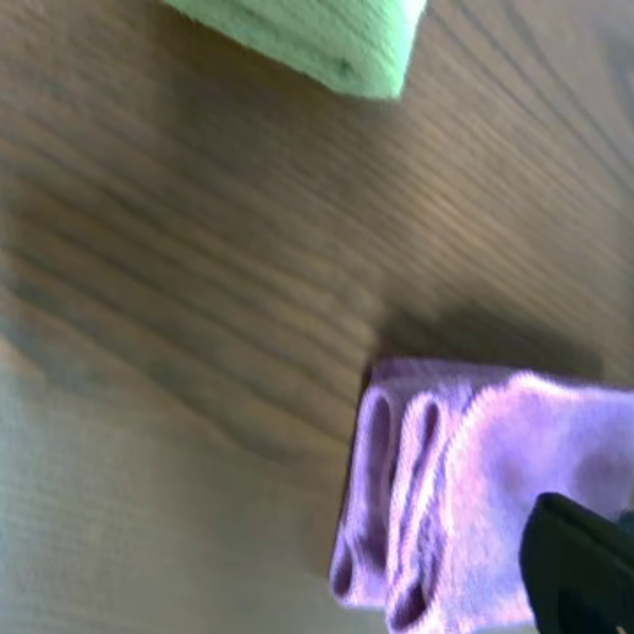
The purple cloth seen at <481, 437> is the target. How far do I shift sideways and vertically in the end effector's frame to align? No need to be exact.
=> right 0.08 meters, down 0.06 meters
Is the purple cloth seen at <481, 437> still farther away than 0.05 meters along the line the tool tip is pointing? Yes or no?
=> yes
